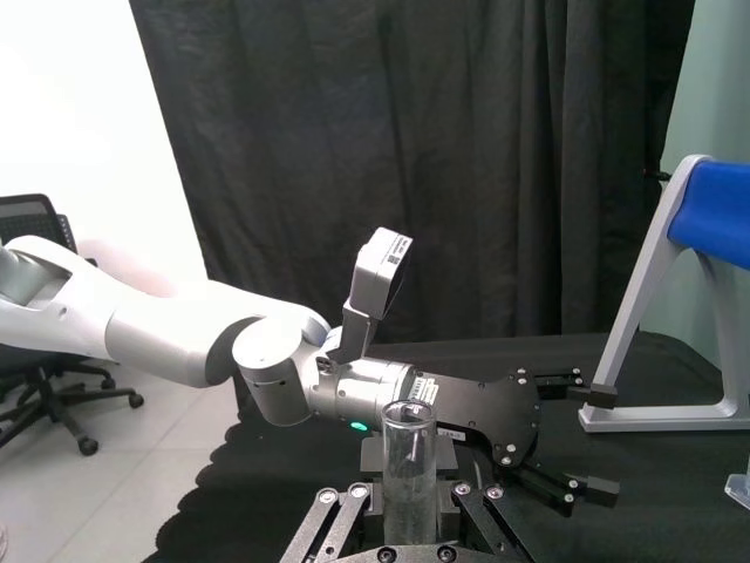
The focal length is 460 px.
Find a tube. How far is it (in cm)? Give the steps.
Pixel: (410, 477)
Opposite edges: (384, 472), (435, 472)
Size in the image = 435 - 384 = 51 px
Actual size ≈ 1.6 cm
Depth = focal length · actual size / size in the image = 460 · 1.6 / 51 = 14.4 cm
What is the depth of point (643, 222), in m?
0.784
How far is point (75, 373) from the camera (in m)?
2.259
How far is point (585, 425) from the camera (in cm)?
48.2
